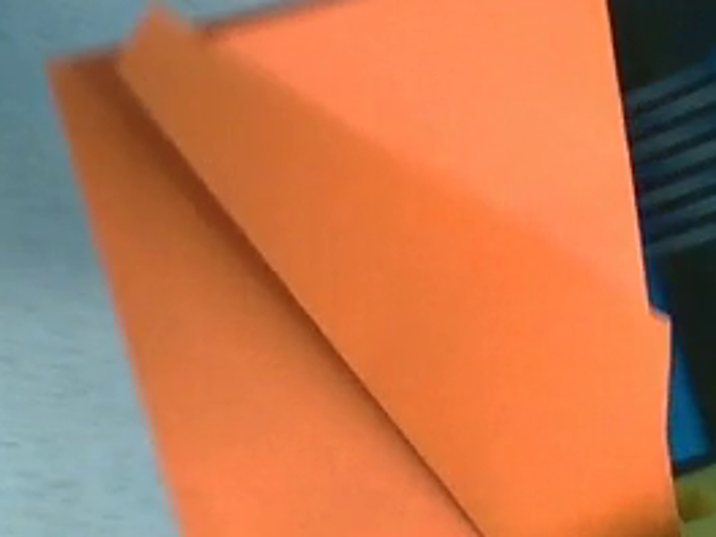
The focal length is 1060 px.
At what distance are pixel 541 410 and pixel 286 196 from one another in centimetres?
6.4

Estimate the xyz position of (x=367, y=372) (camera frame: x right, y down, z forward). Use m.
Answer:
(0.001, 0.018, 0.181)

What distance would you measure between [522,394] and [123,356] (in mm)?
260

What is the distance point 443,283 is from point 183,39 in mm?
59

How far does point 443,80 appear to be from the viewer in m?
0.172

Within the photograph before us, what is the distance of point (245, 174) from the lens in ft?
0.536

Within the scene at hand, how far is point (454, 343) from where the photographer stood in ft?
0.601

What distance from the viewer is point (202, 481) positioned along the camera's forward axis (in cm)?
19.3

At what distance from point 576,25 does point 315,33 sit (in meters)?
0.046

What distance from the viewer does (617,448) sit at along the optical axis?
0.202m

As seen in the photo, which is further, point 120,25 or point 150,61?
point 120,25

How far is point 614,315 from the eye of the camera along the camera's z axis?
191mm

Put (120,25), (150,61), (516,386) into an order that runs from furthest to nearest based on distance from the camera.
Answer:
(120,25)
(516,386)
(150,61)

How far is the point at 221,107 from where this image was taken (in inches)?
6.26

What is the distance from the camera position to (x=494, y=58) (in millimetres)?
175

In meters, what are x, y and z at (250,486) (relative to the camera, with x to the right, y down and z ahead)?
(-0.020, 0.041, 0.194)

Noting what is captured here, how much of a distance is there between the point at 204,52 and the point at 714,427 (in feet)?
2.298

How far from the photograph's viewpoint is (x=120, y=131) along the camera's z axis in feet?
0.559

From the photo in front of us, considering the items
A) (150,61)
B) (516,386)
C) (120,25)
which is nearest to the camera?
(150,61)

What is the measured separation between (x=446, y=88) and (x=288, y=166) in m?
0.029

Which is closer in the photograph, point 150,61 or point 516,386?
point 150,61

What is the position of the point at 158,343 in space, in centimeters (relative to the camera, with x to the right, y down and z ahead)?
(-3.5, 1.3, 18.4)

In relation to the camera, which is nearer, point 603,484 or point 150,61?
point 150,61
